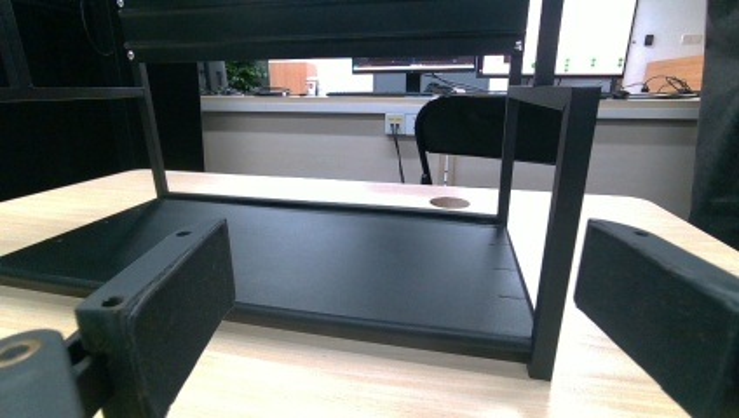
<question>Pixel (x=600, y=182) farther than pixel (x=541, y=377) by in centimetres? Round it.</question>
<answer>approx. 128 centimetres</answer>
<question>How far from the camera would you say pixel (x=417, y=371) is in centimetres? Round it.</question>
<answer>approx. 18 centimetres</answer>
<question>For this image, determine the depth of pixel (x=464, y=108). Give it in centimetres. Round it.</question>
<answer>approx. 94 centimetres</answer>
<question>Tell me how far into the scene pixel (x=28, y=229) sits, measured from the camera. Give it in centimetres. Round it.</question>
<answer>approx. 35 centimetres</answer>
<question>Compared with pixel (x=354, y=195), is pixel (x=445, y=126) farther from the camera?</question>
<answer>yep</answer>
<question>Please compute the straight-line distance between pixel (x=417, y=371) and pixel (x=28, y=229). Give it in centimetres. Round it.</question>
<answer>approx. 39 centimetres</answer>
